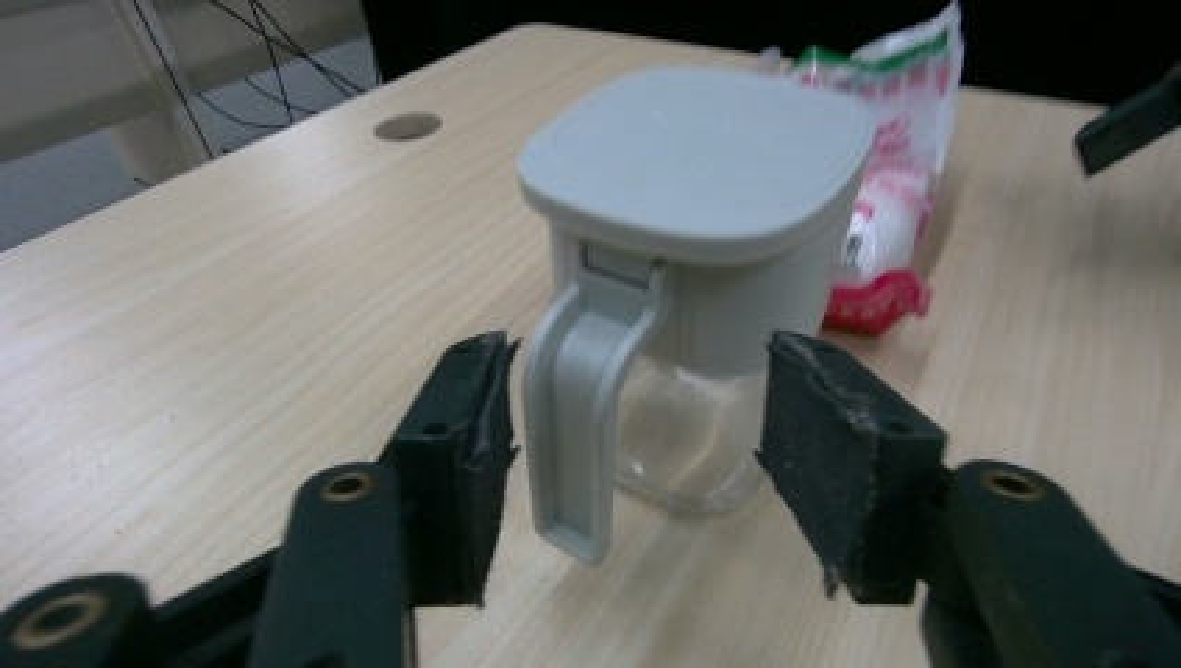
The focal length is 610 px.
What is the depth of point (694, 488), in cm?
20.6
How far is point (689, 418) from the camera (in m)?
0.23
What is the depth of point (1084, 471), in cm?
20.6
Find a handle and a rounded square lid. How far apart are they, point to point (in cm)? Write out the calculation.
Handle: at (614, 304), depth ≈ 13.2 cm
Rounded square lid: at (692, 168), depth ≈ 13.8 cm
Gap in the image plane ≈ 3.6 cm
Depth gap = 13.8 - 13.2 = 0.6 cm
Straight-line distance = √(gap in the image plane² + depth gap²) = √(3.6² + 0.6²) = 3.6 cm
